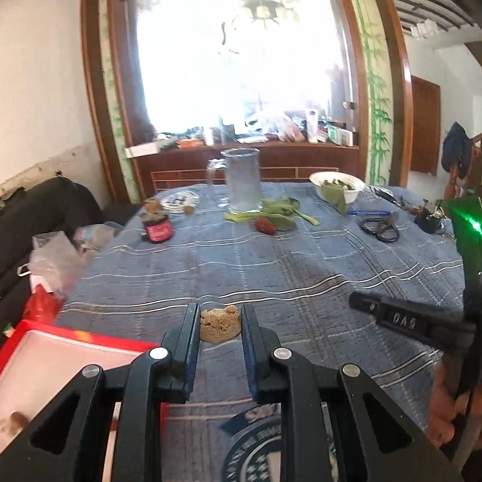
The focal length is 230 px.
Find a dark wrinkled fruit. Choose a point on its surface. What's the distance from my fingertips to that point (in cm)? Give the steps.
Where the fingertips would meet: pixel (220, 310), depth: about 13.1 cm
Dark wrinkled fruit: pixel (263, 225), depth: about 43.6 cm
Ahead = object depth - fingertip depth = 43.6 - 13.1 = 30.5 cm
Right of the fingertips: about 8.2 cm
Down from the fingertips: about -8.5 cm
Total distance = sqrt(ahead^2 + right^2 + down^2) = sqrt(30.5^2 + 8.2^2 + (-8.5)^2) = 32.7 cm
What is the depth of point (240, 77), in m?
0.92
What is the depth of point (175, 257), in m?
0.41
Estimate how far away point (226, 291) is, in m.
0.32
